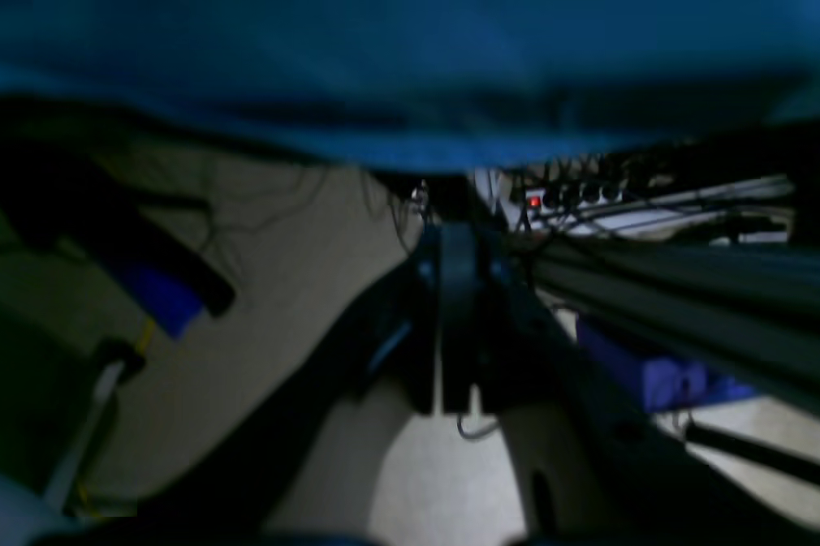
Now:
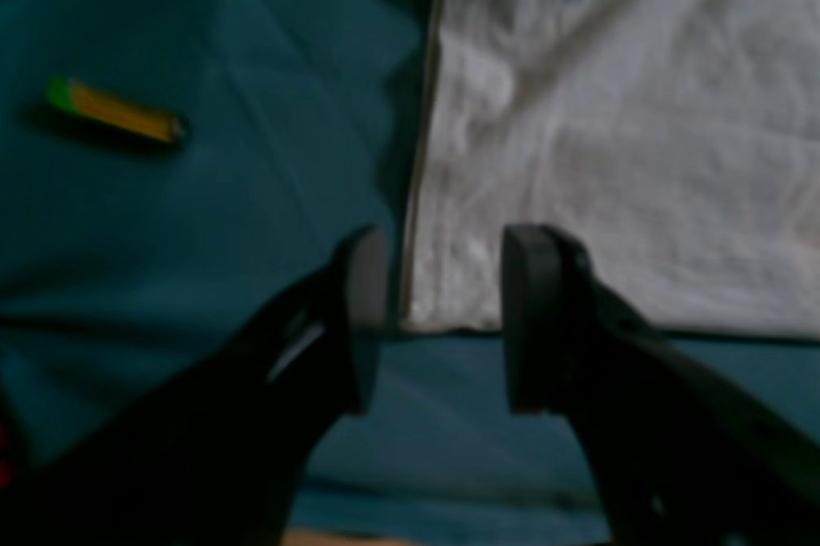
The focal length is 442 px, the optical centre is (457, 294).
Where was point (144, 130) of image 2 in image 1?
out of view
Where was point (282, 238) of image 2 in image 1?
out of view
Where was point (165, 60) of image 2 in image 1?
out of view
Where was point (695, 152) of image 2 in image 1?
out of view
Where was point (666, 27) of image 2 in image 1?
out of view
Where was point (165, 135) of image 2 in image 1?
out of view
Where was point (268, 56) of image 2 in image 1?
out of view
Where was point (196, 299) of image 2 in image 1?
out of view
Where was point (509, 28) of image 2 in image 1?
out of view
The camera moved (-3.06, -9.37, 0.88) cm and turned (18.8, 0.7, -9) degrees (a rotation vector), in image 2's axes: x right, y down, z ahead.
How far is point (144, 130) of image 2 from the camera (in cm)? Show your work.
Same point in image 1: out of view, so can't triangulate
Depth: about 17.8 cm
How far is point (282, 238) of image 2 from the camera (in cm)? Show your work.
Same point in image 1: out of view, so can't triangulate
Depth: about 18.2 cm
